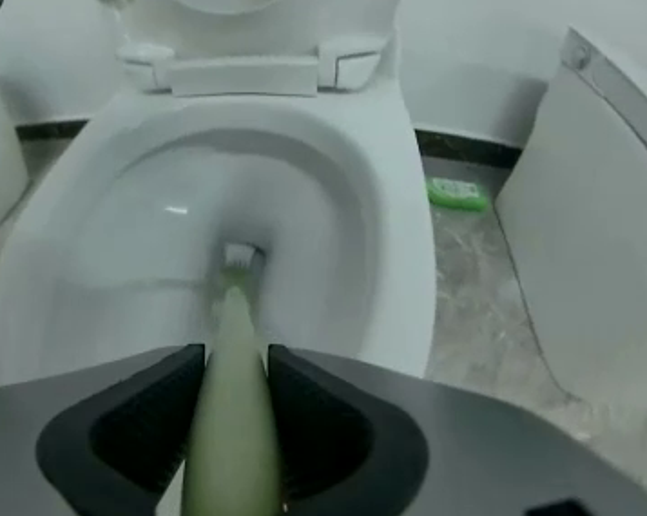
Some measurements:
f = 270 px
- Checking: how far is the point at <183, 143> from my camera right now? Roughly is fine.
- 29cm or so.
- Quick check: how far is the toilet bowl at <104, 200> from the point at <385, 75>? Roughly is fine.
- About 37cm apart.
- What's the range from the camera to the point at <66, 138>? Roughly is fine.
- I'd estimate 67cm.
